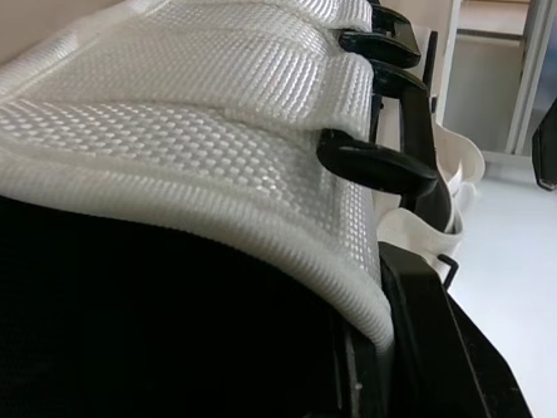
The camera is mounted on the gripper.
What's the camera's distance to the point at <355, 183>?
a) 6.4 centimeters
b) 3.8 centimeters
a
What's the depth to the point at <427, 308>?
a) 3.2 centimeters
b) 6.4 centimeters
b
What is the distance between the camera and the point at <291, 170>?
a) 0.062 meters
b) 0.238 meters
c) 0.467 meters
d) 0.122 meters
a
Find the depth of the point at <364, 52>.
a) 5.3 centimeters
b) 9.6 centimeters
b
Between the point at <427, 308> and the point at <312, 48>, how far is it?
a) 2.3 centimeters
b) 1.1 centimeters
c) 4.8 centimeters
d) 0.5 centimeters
c
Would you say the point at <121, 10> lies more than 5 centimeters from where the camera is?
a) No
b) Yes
b
